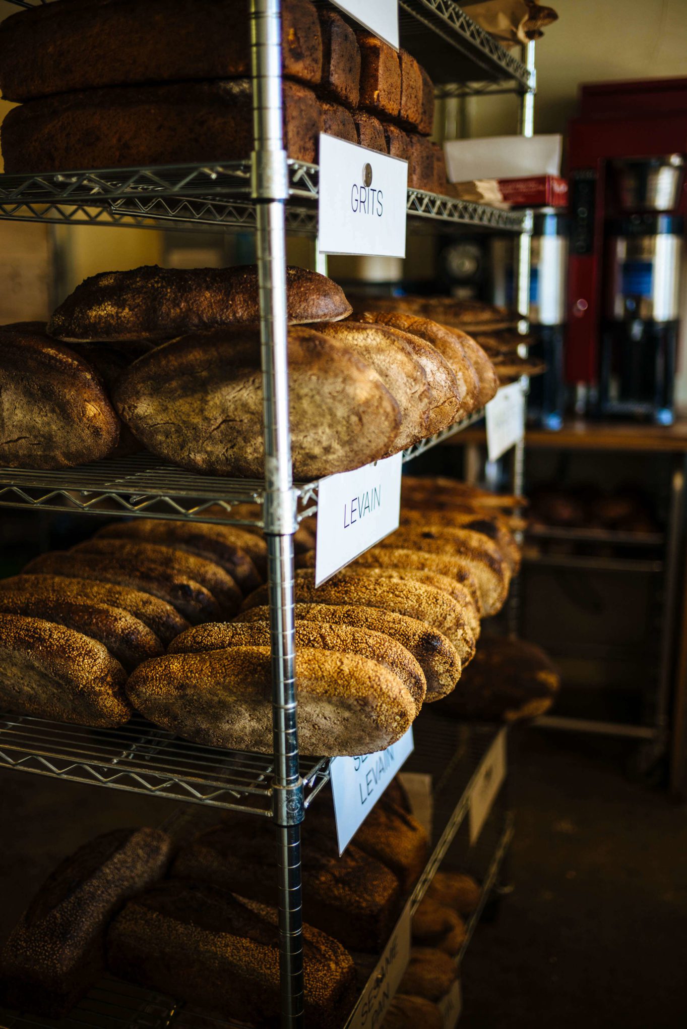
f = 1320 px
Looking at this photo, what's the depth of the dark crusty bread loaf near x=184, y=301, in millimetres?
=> 1267 millimetres
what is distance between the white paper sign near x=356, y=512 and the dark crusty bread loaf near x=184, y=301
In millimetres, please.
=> 262 millimetres
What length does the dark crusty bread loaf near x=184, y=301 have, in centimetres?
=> 28.2 centimetres
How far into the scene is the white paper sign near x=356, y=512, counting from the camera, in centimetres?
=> 127.8 centimetres
